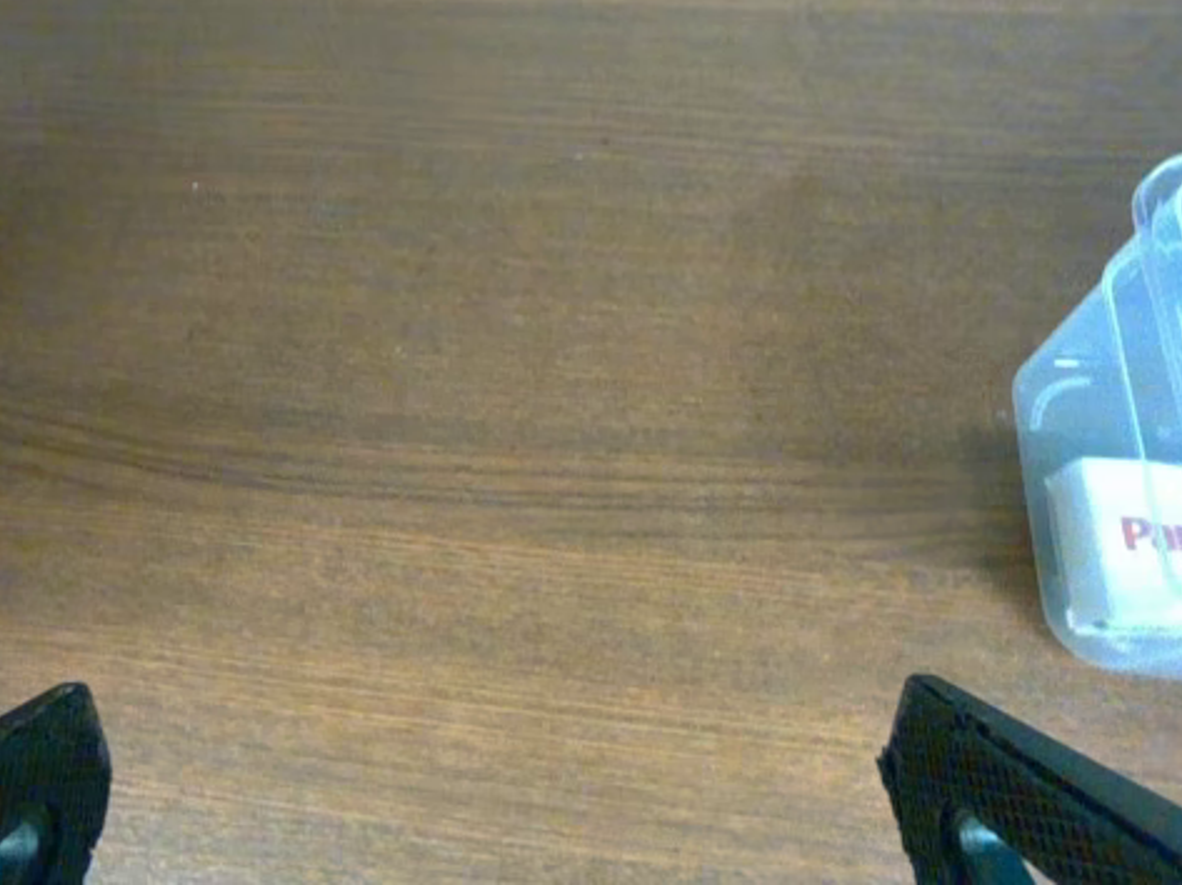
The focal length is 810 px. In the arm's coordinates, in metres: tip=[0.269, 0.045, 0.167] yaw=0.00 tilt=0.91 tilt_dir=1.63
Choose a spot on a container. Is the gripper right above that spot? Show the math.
Container: pixel (1160, 488)
Where the gripper would land: (540, 790)
Error right in the image ≈ 0.199 m
Error up in the image ≈ 0.086 m
Image right, in the arm's axes = (cos(yaw), sin(yaw)) = (cos(0.00), sin(0.00)) = (1.000, 0.000)
Image up, in the arm's axes = (-sin(yaw), cos(yaw)) = (0.000, 1.000)
Move = error right · image right + error up · image up = 0.199 · (1.000, 0.000) + 0.086 · (0.000, 1.000) = (0.199, 0.086) m
New position = tip + move = (0.269, 0.045) + (0.199, 0.086) = (0.468, 0.131) m
Length of the move = √(0.199² + 0.086²) = 0.217 m
Lined up (within 0.02 m)? 0.217 ≥ 0.02, so no
